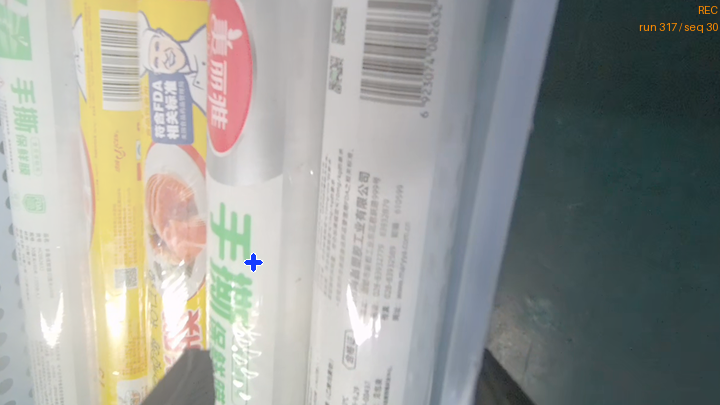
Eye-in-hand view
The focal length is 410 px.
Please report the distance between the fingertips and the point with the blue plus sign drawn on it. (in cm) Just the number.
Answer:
6.1
